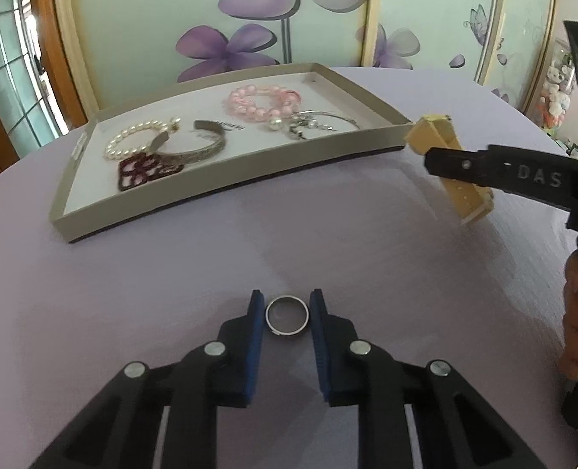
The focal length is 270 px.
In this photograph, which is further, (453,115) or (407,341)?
(453,115)

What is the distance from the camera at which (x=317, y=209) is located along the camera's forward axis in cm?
16.8

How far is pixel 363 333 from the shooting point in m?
0.12

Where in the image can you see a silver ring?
(287,315)

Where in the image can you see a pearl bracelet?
(137, 135)

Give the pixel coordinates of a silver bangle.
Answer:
(312,123)

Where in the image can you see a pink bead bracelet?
[262, 101]

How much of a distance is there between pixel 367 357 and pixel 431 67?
120.1 centimetres

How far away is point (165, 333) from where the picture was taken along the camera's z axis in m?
0.12

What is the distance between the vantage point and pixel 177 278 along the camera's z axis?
0.14 m

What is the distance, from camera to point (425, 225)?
162 millimetres

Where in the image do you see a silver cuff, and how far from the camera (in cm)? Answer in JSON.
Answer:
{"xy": [198, 153], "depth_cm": 18.9}

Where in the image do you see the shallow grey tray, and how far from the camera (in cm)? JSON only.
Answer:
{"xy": [231, 172], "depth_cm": 16.5}

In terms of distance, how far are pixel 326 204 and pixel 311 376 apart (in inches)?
4.19

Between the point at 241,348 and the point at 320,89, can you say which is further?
the point at 320,89

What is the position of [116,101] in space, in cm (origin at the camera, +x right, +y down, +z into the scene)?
(-45.2, -35.0, 52.0)

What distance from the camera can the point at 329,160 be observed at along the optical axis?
0.20m

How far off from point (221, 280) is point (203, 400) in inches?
3.37

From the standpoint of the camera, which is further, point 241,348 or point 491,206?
point 491,206

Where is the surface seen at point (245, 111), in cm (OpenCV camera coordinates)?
(-4.4, -12.5, 24.6)

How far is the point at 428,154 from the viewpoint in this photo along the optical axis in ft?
0.48

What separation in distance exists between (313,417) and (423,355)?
0.201 ft

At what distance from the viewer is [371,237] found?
15.5 centimetres
